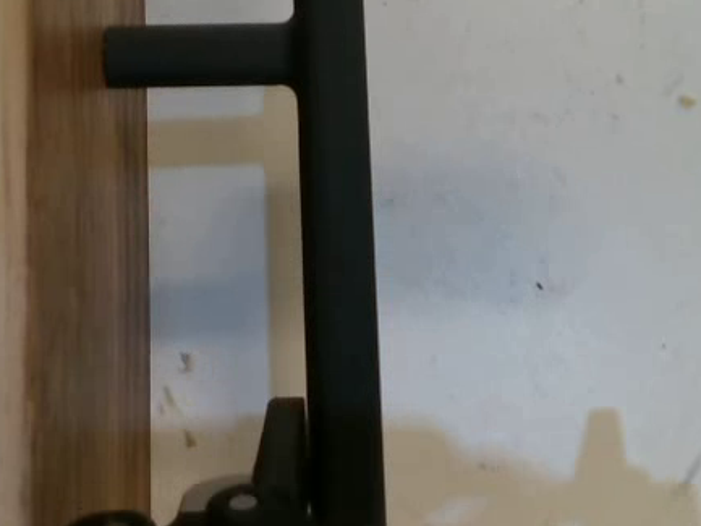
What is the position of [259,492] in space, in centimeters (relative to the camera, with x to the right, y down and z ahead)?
(-1.2, 3.1, 13.1)

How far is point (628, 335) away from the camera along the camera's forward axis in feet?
0.88

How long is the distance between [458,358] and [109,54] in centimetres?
12.8

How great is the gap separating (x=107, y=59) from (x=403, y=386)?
0.402 ft

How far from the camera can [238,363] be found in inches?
10.49

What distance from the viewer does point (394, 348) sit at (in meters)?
0.27

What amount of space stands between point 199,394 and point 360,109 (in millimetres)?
112

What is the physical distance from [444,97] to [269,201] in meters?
0.06

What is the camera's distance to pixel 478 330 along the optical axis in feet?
0.88

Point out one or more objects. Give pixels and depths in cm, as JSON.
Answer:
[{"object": "handle", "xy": [339, 219], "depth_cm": 17.9}]

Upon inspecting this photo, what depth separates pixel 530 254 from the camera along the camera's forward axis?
10.65 inches

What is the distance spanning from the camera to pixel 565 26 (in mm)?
280

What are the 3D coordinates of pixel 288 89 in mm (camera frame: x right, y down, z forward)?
(-17, -49, 277)

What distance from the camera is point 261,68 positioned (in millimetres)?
191

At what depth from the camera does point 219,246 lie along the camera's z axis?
0.27 metres
